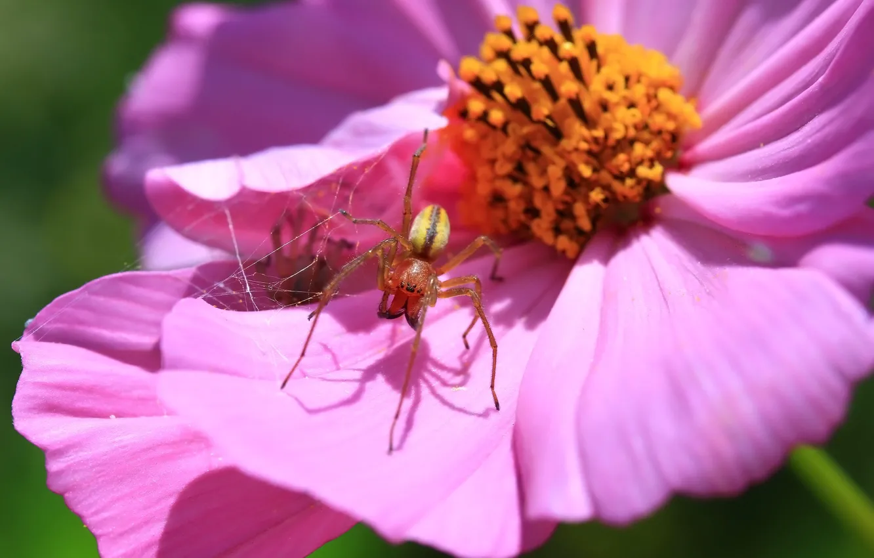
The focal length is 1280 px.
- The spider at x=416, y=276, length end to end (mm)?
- Maybe 22 millimeters.
